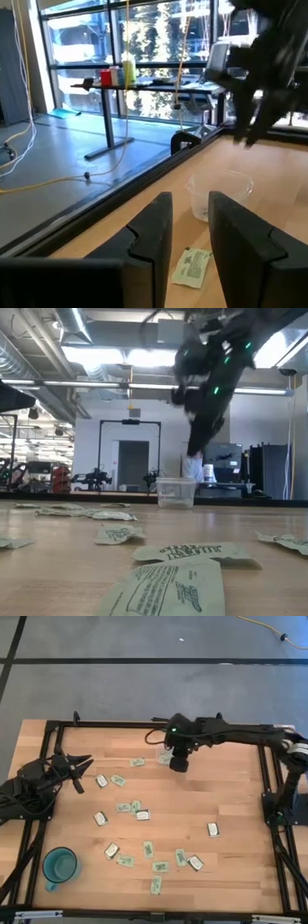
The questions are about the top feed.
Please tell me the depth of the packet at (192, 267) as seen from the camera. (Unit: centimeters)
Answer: 32.2
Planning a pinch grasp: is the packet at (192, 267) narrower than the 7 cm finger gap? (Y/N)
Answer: Y
